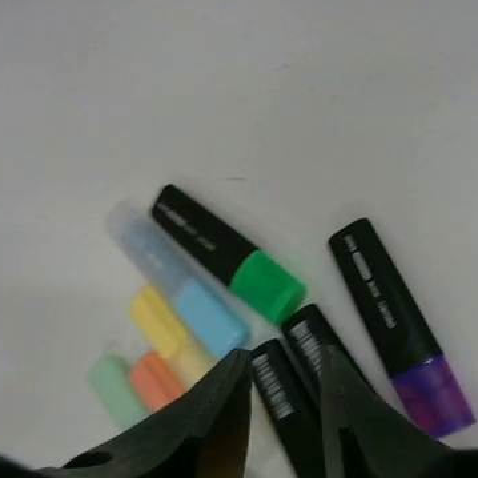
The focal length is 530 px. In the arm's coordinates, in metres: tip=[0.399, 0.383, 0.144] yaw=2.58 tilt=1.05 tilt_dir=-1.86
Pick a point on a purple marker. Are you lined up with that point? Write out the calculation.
Purple marker: at (424, 380)
Where the gripper would land if lowered straight down: (383, 354)
Error right in the picture ≈ 0.019 m
Error up in the picture ≈ -0.011 m
Picture right, in the arm's axes = (cos(yaw), sin(yaw)) = (cos(2.58), sin(2.58)) = (-0.846, 0.533)
Picture up, in the arm's axes = (-sin(yaw), cos(yaw)) = (-0.533, -0.846)
Move = error right × picture right + error up × picture up = 0.019 × (-0.846, 0.533) + (-0.011) × (-0.533, -0.846) = (-0.010, 0.019) m
Target = tip + move = (0.399, 0.383) + (-0.010, 0.019) = (0.389, 0.402) m
Distance to move = √((-0.010)² + 0.019²) = 0.021 m
Lined up (within 0.02 m)? 0.021 ≥ 0.02, so no
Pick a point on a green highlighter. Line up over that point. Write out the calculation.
Green highlighter: at (107, 378)
Where the gripper would land if lowered straight down: (383, 354)
Error right in the picture ≈ -0.162 m
Error up in the picture ≈ -0.012 m
Picture right, in the arm's axes = (cos(yaw), sin(yaw)) = (cos(2.58), sin(2.58)) = (-0.846, 0.533)
Picture up, in the arm's axes = (-sin(yaw), cos(yaw)) = (-0.533, -0.846)
Move = error right × picture right + error up × picture up = -0.162 × (-0.846, 0.533) + (-0.012) × (-0.533, -0.846) = (0.143, -0.076) m
Target = tip + move = (0.399, 0.383) + (0.143, -0.076) = (0.542, 0.307) m
Distance to move = √(0.143² + (-0.076)²) = 0.162 m
Lined up to begin with (within 0.02 m)? 0.162 ≥ 0.02, so no
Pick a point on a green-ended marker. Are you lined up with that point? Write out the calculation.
Green-ended marker: at (211, 240)
Where the gripper would land if lowered straight down: (383, 354)
Error right in the picture ≈ -0.088 m
Error up in the picture ≈ 0.059 m
Picture right, in the arm's axes = (cos(yaw), sin(yaw)) = (cos(2.58), sin(2.58)) = (-0.846, 0.533)
Picture up, in the arm's axes = (-sin(yaw), cos(yaw)) = (-0.533, -0.846)
Move = error right × picture right + error up × picture up = -0.088 × (-0.846, 0.533) + 0.059 × (-0.533, -0.846) = (0.043, -0.097) m
Target = tip + move = (0.399, 0.383) + (0.043, -0.097) = (0.442, 0.286) m
Distance to move = √(0.043² + (-0.097)²) = 0.106 m
Lined up (within 0.02 m)? 0.106 ≥ 0.02, so no
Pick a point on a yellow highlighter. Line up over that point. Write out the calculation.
Yellow highlighter: at (177, 346)
Where the gripper would land if lowered straight down: (383, 354)
Error right in the picture ≈ -0.111 m
Error up in the picture ≈ 0.005 m
Picture right, in the arm's axes = (cos(yaw), sin(yaw)) = (cos(2.58), sin(2.58)) = (-0.846, 0.533)
Picture up, in the arm's axes = (-sin(yaw), cos(yaw)) = (-0.533, -0.846)
Move = error right × picture right + error up × picture up = -0.111 × (-0.846, 0.533) + 0.005 × (-0.533, -0.846) = (0.091, -0.063) m
Target = tip + move = (0.399, 0.383) + (0.091, -0.063) = (0.490, 0.320) m
Distance to move = √(0.091² + (-0.063)²) = 0.111 m
Lined up to begin with (within 0.02 m)? 0.111 ≥ 0.02, so no
